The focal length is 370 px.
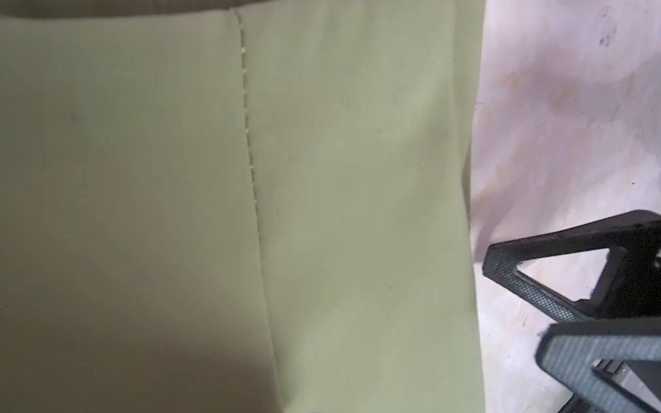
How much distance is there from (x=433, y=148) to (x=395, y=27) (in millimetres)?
37

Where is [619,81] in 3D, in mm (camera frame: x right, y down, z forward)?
(201, -81, 293)

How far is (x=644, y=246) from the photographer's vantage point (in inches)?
7.46

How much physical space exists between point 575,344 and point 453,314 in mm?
39

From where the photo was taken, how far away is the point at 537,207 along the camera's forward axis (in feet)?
0.78

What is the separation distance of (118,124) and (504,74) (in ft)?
0.57

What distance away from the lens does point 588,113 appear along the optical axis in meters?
0.27

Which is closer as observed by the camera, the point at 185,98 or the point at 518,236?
the point at 185,98

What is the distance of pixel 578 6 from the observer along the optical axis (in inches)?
8.93

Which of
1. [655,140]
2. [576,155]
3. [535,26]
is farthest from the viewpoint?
[655,140]

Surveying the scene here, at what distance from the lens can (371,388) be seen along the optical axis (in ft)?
0.41

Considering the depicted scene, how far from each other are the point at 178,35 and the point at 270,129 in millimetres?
25

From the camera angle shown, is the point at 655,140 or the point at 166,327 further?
the point at 655,140

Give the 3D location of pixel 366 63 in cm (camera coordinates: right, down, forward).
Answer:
(0.8, -3.4, 9.8)

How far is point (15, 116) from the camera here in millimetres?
58

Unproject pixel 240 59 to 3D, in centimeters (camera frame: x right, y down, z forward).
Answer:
(-1.9, -2.9, 7.8)

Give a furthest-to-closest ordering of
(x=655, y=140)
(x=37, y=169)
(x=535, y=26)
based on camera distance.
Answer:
(x=655, y=140) → (x=535, y=26) → (x=37, y=169)

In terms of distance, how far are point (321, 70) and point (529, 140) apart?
0.546 ft

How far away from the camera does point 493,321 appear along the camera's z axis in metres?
0.23

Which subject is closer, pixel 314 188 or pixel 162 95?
pixel 162 95

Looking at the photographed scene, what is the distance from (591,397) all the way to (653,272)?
3.62 inches

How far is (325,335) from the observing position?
10.8cm

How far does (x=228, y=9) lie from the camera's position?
78 millimetres
